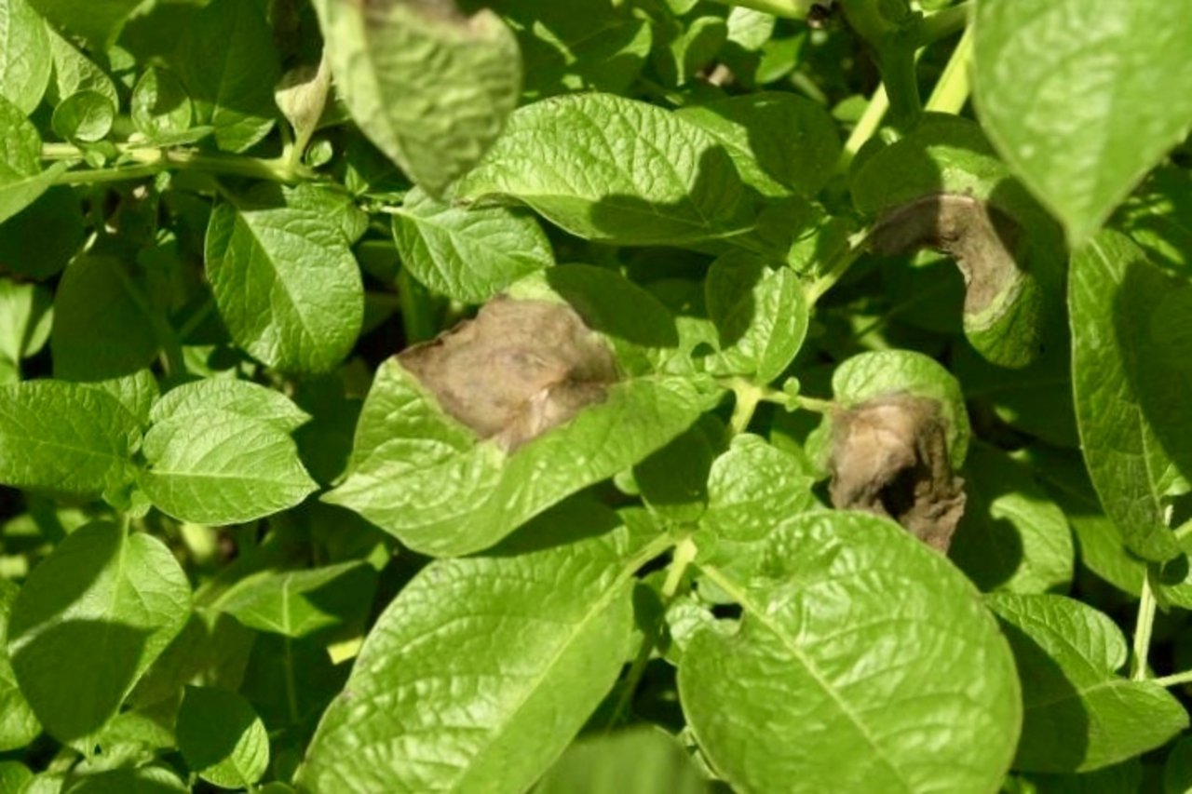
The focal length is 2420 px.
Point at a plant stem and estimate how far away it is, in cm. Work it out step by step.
Location: (1144, 629)
Opposite edges: (1137, 679), (1149, 567)
Size in the image = sqrt((1149 - 1137)^2 + (679 - 567)^2) = 113 px
Actual size ≈ 2.1 cm
Depth = focal length * actual size / size in the image = 2420 * 2.1 / 113 = 45.0 cm
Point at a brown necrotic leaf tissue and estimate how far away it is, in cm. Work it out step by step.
Location: (514, 370)
Opposite edges: (402, 365), (614, 362)
Size in the image = sqrt((614 - 402)^2 + (365 - 362)^2) = 212 px
Actual size ≈ 3.5 cm
Depth = focal length * actual size / size in the image = 2420 * 3.5 / 212 = 40.0 cm
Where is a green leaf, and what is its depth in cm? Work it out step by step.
Location: (480, 477)
Opposite edges: (327, 495), (706, 406)
Size in the image = sqrt((706 - 327)^2 + (495 - 406)^2) = 389 px
Actual size ≈ 6.4 cm
Depth = focal length * actual size / size in the image = 2420 * 6.4 / 389 = 39.8 cm
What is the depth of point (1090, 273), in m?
0.411
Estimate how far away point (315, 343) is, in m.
0.458
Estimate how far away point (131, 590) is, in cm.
44.5
